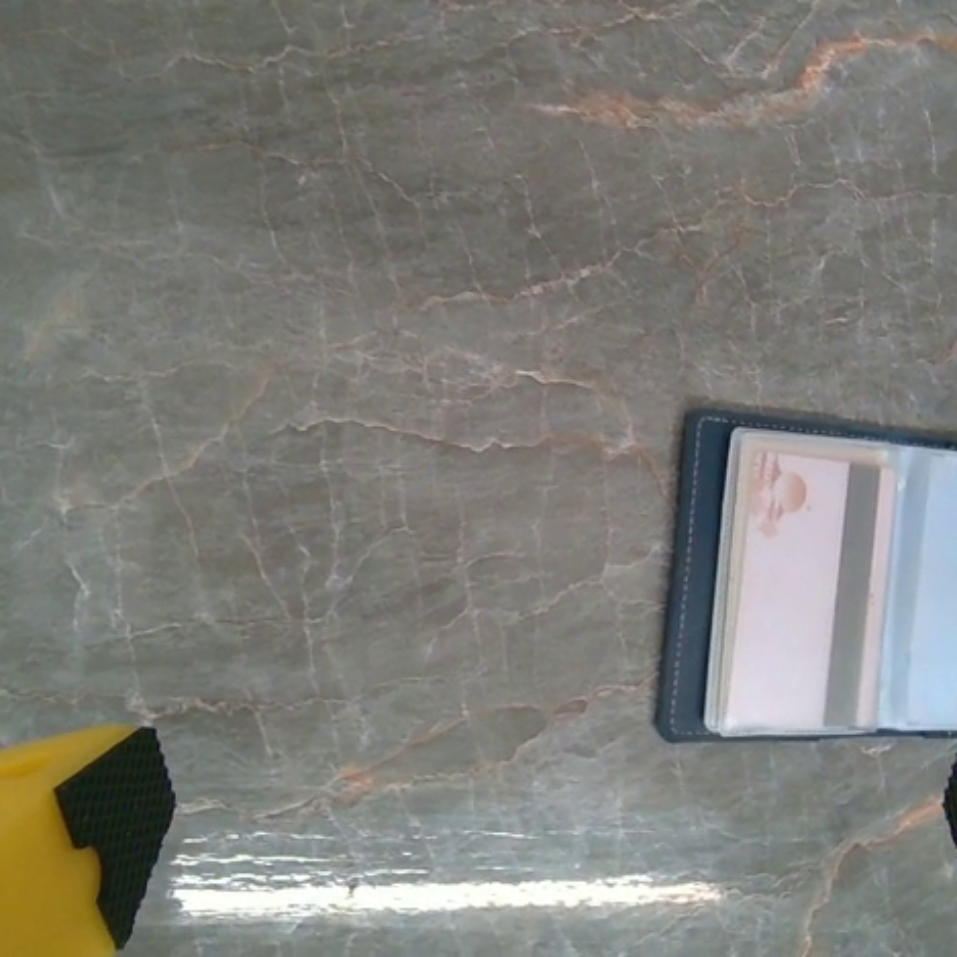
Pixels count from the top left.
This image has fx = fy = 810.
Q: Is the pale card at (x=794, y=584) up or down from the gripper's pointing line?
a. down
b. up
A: a
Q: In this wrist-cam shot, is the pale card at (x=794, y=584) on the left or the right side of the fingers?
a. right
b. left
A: a
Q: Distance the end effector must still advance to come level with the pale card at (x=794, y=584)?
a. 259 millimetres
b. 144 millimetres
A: b
